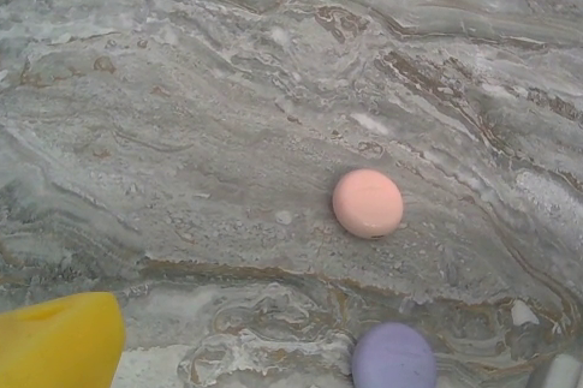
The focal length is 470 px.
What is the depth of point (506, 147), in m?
0.423
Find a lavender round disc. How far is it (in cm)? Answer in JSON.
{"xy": [394, 363], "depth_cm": 25.8}
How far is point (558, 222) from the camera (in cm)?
39.0
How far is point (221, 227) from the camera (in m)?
0.292
